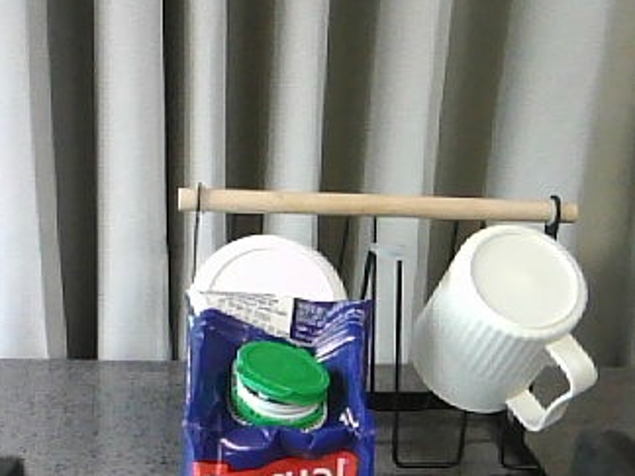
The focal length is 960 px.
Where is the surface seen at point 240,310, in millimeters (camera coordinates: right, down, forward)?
(-26, 25, 325)

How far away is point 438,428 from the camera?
67.1 centimetres

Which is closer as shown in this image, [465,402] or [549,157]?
[465,402]

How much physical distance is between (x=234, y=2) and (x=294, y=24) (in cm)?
4.7

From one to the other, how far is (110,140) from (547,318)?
0.35m

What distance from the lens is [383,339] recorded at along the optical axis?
0.69 m

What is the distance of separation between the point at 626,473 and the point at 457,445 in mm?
556

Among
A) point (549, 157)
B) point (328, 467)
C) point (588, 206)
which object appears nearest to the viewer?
point (328, 467)

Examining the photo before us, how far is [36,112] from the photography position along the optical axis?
69.7 centimetres

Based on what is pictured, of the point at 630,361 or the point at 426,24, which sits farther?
the point at 630,361

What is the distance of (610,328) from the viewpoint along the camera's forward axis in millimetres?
835

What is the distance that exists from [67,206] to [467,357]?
0.35 metres

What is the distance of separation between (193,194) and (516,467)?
10.59 inches

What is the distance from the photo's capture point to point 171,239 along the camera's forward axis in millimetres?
742

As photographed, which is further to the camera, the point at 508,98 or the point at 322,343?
the point at 508,98

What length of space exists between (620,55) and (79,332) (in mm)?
478

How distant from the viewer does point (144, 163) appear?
0.71m

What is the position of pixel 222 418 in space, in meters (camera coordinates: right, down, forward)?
(-0.029, 0.054, 0.288)

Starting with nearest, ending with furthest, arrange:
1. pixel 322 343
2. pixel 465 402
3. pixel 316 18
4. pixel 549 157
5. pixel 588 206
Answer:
pixel 322 343, pixel 465 402, pixel 316 18, pixel 549 157, pixel 588 206

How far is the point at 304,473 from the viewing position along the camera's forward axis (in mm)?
291

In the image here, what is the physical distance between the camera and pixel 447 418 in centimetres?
68.8

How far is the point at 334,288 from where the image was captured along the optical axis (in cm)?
51.7

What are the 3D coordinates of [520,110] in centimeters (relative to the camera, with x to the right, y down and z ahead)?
(15.5, -9.7, 74.4)
